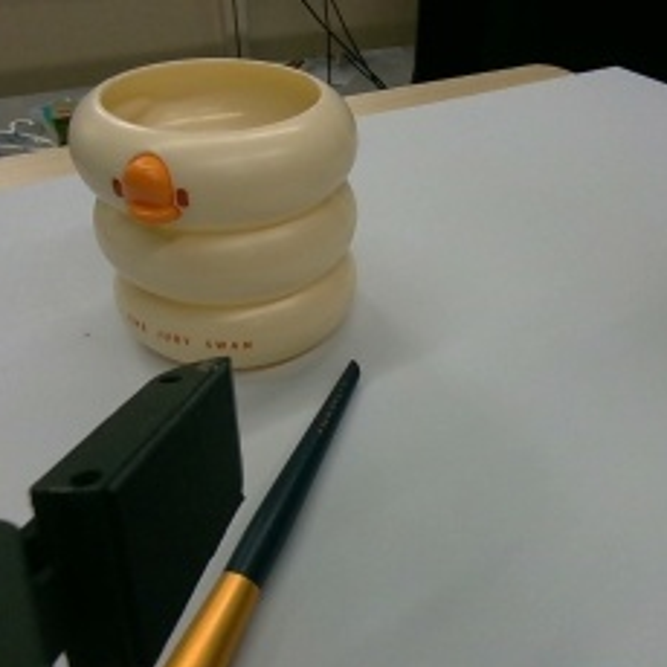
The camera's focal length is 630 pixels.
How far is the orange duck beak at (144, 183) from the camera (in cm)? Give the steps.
Real size ≈ 2.2 cm
Edges: (128, 160), (170, 222)
Apparent size = √((170 − 128)² + (222 − 160)²) = 75 px
Depth = focal length × real size / apparent size = 630 × 2.2 / 75 = 18.5 cm
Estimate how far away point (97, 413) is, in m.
0.248
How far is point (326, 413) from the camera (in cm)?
24.1
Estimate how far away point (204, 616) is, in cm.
17.6
